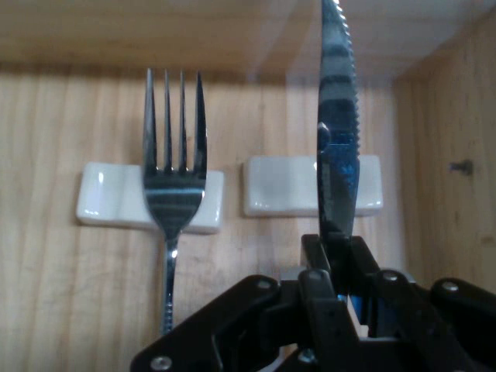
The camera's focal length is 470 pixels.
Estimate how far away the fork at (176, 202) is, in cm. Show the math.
Physical span ≈ 2.7 cm
Edges: (146, 201), (200, 203)
Span in pixels = √((200 - 146)² + (203 - 201)²) = 54 px
Distance from the camera = focal length × physical span / span in pixels = 470 × 2.7 / 54 = 23.5 cm
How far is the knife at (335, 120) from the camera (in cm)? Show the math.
Physical span ≈ 1.4 cm
Edges: (318, 120), (357, 120)
Span in pixels = 357 - 318 = 39 px
Distance from the camera = focal length × physical span / span in pixels = 470 × 1.4 / 39 = 16.9 cm
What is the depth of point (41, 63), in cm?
27.0
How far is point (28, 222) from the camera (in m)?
0.25
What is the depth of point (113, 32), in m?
0.24
